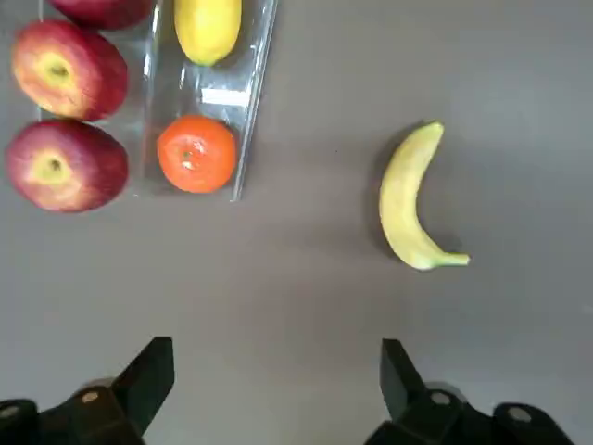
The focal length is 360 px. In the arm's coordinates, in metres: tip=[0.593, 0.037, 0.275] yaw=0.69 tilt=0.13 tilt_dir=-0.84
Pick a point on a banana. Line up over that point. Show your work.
Banana: at (412, 198)
Going straight down, the gripper lands at: (293, 209)
Error right in the image ~ 0.132 m
Error up in the image ~ 0.017 m
Image right, in the arm's axes = (cos(yaw), sin(yaw)) = (cos(0.69), sin(0.69)) = (0.771, 0.637)
Image up, in the arm's axes = (-sin(yaw), cos(yaw)) = (-0.637, 0.771)
Move = error right * image right + error up * image up = 0.132 * (0.771, 0.637) + 0.017 * (-0.637, 0.771) = (0.091, 0.097) m
Goal = tip + move = (0.593, 0.037) + (0.091, 0.097) = (0.684, 0.134) m
Distance to move = sqrt(0.091**2 + 0.097**2) = 0.133 m
Lined up before the move (within 0.02 m)? 0.133 >= 0.02, so no
